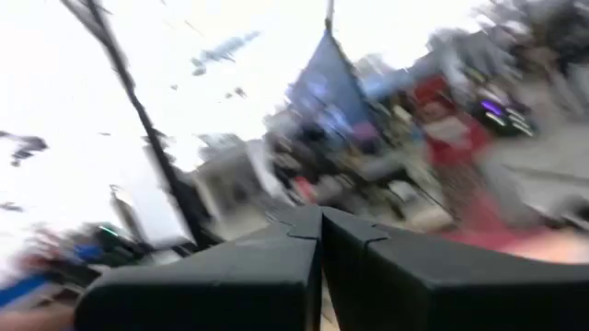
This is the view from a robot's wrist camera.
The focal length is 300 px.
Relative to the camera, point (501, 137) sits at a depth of 4.56 m.
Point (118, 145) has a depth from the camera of 4.15 m.
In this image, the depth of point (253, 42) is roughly 3.67 m.
